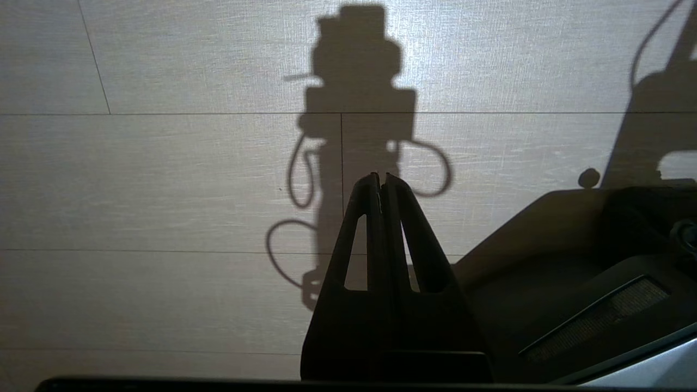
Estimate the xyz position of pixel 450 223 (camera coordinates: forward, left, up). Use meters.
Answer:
(0.487, -0.136, -0.031)

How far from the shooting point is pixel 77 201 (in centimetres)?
50.0

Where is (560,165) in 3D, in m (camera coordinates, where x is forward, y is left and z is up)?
(0.450, -0.267, 0.045)

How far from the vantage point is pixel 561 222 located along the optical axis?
0.480 m

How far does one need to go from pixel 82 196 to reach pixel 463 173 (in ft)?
1.733

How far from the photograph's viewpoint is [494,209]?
18.75 inches

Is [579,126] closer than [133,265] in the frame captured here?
Yes

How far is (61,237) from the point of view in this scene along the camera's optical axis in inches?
20.71

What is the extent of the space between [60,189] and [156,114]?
19.8 centimetres

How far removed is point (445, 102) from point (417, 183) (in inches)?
4.21

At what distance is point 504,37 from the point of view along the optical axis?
395mm

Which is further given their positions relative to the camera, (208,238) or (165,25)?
(208,238)

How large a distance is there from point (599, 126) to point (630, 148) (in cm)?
5.3

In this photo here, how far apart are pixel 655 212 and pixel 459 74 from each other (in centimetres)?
26.9

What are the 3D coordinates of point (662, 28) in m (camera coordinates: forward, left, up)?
(0.386, -0.340, 0.189)

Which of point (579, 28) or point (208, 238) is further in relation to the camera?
point (208, 238)

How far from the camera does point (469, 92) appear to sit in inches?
16.51

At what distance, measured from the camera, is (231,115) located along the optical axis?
1.439ft

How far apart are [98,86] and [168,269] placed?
269 millimetres

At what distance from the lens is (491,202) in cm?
47.2

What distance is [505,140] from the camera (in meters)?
0.440
